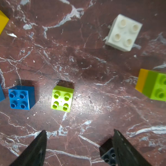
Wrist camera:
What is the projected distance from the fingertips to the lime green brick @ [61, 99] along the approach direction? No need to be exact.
approx. 6 cm

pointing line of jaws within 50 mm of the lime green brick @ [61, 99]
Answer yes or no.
yes

